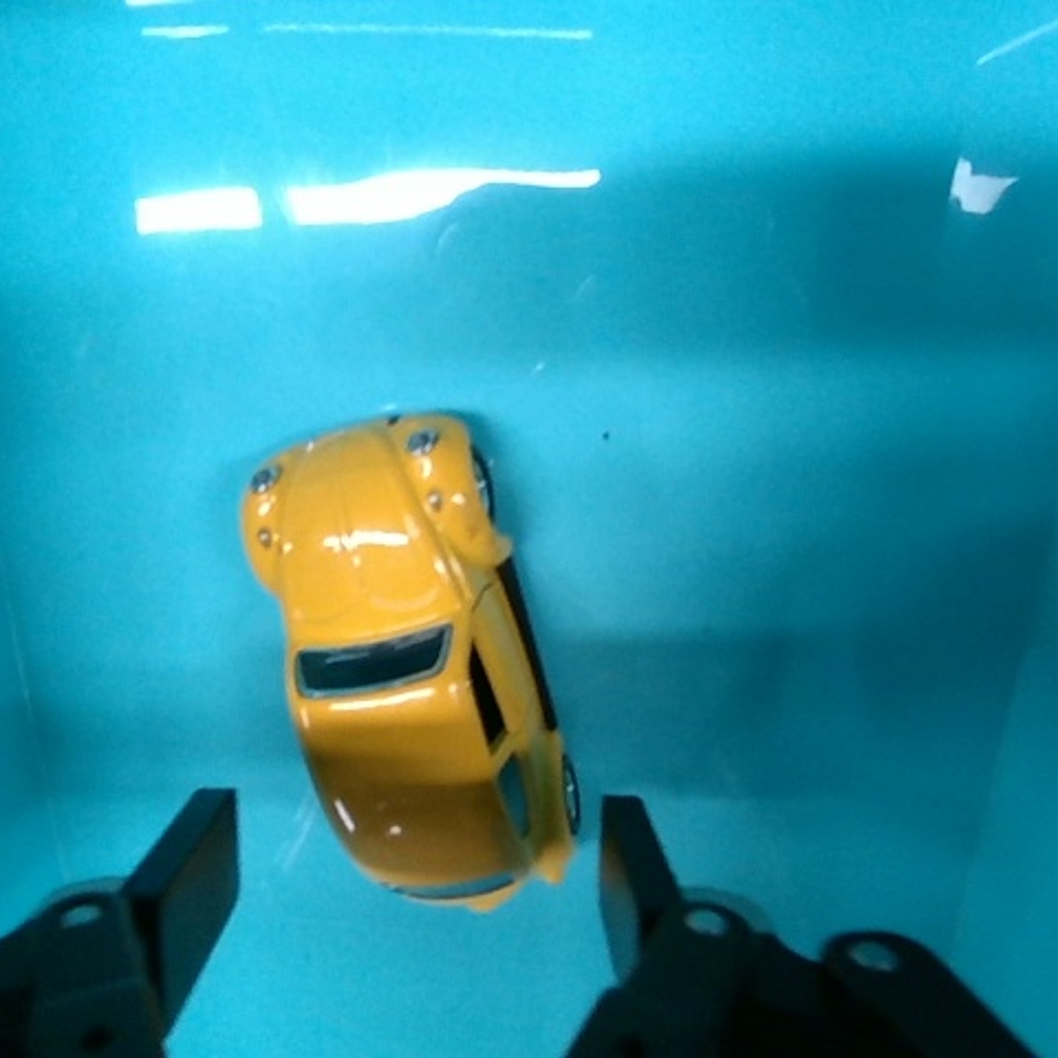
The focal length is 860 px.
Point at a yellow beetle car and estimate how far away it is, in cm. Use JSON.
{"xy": [417, 693], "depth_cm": 14.4}
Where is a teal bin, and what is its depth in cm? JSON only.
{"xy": [781, 292], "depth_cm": 14.3}
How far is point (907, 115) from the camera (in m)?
0.131
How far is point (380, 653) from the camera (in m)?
0.146
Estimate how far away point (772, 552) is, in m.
0.160
